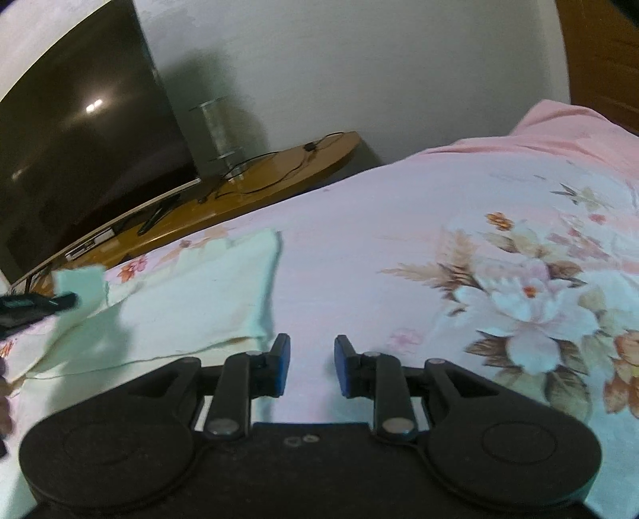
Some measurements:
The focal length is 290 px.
Question: Depth-wise, which is further back, the point at (382, 82) or the point at (255, 336)?
Answer: Of the two, the point at (382, 82) and the point at (255, 336), the farther is the point at (382, 82).

Question: Can you measure the point at (476, 133) to the point at (425, 234)?
Answer: Taking depth into account, the point at (476, 133) and the point at (425, 234) are 109.4 cm apart.

Question: The point at (429, 276) is how far from the camera?
Answer: The z-distance from the camera to the point at (429, 276) is 22.4 cm.

Question: distance from the point at (521, 200) to the point at (315, 181)?
Answer: As the crow flies, the point at (521, 200) to the point at (315, 181) is 54.4 cm.

Question: Where along the depth axis is the point at (521, 200), counting from the camera?
Answer: The estimated depth of the point at (521, 200) from the camera is 26.5 cm.

Question: What is the true 3D distance from the point at (429, 276) to the point at (255, 336)?
Answer: Between the point at (429, 276) and the point at (255, 336), the distance is 14.3 cm.

Question: If I'm looking through this camera, how far away is the point at (315, 181)?
Answer: Looking through the camera, the point at (315, 181) is about 73.7 cm away.

